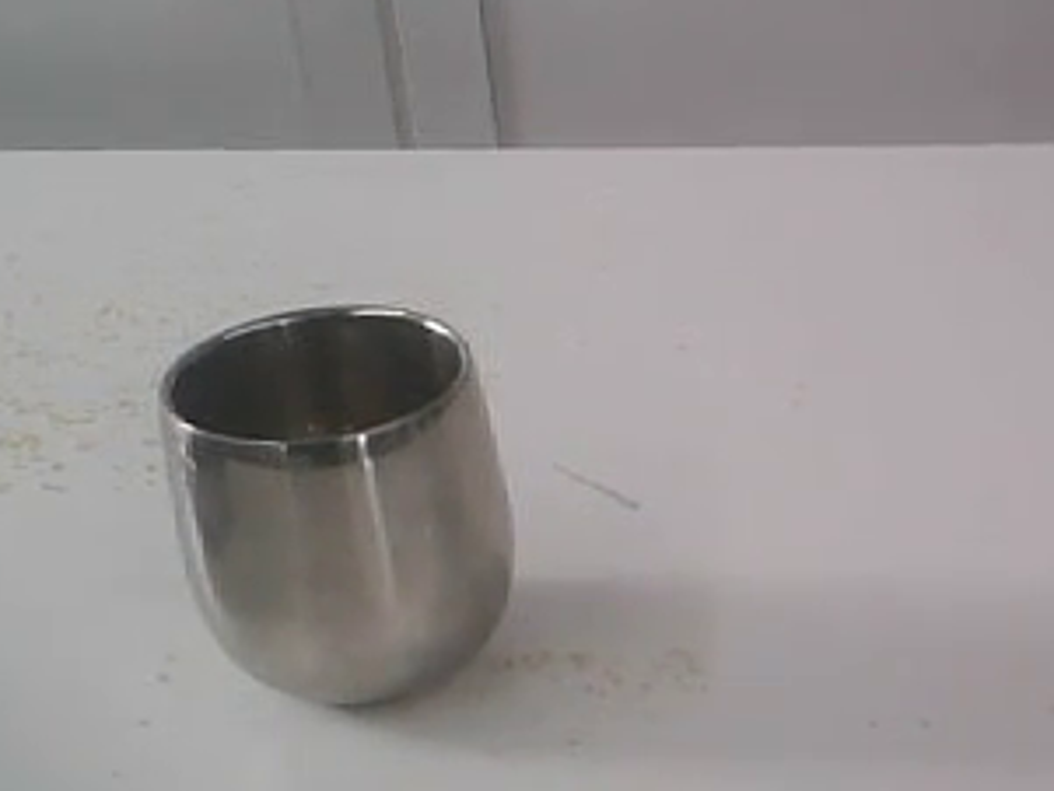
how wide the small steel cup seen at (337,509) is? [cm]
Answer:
7.1
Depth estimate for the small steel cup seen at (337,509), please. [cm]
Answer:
36.2
